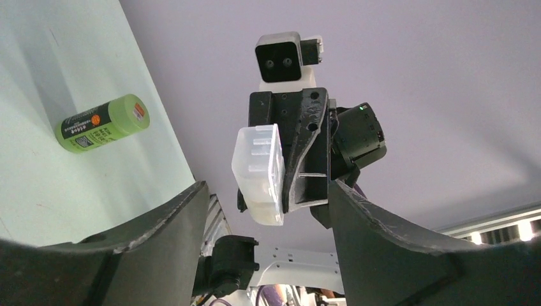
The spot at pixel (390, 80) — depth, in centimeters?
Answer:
68.0
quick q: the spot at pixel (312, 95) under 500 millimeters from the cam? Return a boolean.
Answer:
True
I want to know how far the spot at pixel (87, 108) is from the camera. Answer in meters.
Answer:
0.422
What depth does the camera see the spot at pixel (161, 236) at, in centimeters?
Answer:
8.3
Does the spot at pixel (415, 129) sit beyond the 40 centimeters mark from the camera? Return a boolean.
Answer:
True
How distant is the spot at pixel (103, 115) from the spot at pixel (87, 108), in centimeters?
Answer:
11.2
